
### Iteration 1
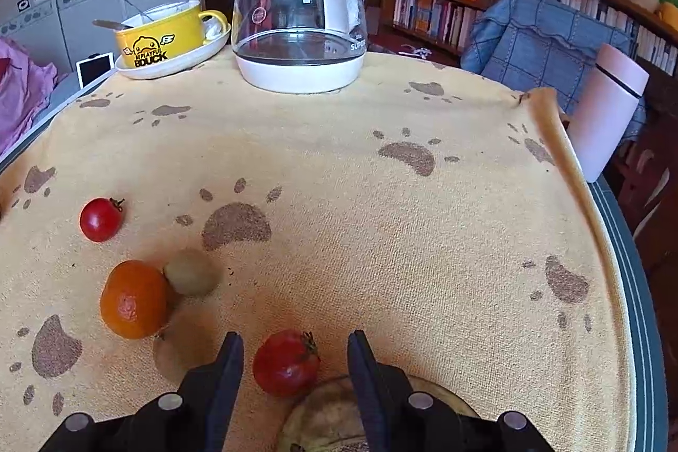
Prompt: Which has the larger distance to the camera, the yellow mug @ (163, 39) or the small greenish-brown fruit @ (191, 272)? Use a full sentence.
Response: Between the yellow mug @ (163, 39) and the small greenish-brown fruit @ (191, 272), the object deeper in the scene is the yellow mug.


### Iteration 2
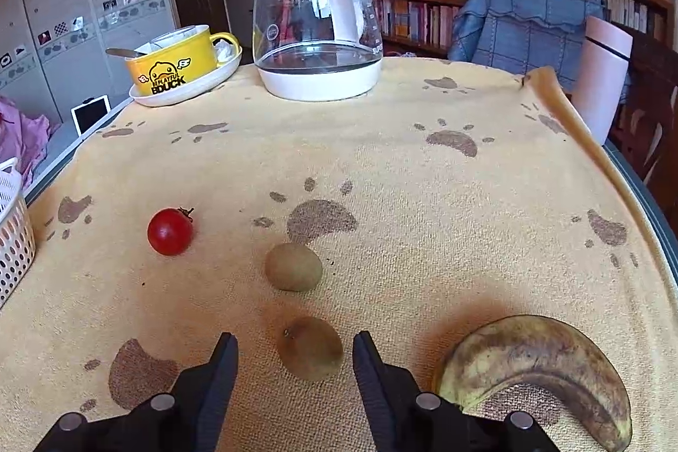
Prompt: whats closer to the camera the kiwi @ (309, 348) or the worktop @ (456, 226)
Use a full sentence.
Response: For the kiwi @ (309, 348) versus the worktop @ (456, 226), closer to the camera is the kiwi.

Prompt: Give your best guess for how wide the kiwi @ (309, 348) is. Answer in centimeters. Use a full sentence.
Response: The kiwi @ (309, 348) is approximately 2.6 cm in width.

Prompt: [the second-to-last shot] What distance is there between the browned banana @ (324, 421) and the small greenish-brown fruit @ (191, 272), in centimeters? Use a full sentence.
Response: The straight-line distance between the browned banana @ (324, 421) and the small greenish-brown fruit @ (191, 272) is 9.5 cm.

